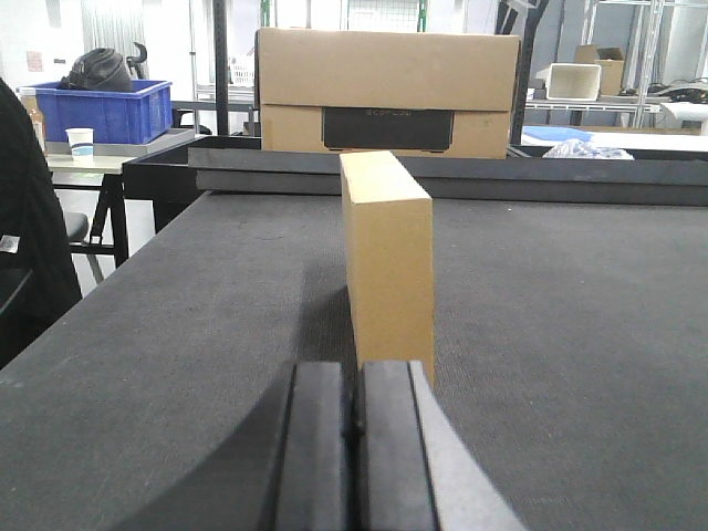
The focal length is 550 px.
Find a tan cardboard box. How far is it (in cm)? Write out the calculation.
Position in the image: (406, 93)
Endpoints: (258, 89), (511, 97)
Size in the image = √((511 - 258)² + (97 - 89)²) = 253 px
True size ≈ 46.4 cm
Distance = focal length × true size / size in the image = 550 × 46.4 / 253 = 100.9 cm
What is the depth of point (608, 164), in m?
1.019
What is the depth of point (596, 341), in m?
0.516
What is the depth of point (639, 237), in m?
0.843
